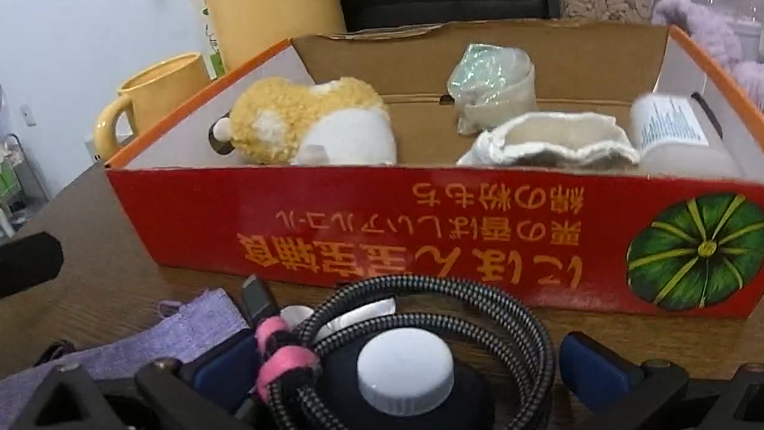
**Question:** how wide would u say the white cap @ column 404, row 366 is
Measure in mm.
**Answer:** 28 millimetres, roughly.

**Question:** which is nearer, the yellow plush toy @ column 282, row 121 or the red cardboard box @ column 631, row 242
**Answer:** The red cardboard box, it seems.

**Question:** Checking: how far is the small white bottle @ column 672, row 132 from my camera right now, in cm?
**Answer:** About 15.8 centimetres.

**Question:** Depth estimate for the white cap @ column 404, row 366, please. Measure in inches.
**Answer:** Its depth is about 5.2 inches.

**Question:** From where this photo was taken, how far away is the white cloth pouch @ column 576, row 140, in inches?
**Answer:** Depth: 5.7 inches.

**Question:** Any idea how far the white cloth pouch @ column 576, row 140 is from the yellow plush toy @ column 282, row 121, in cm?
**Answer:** About 17.7 centimetres apart.

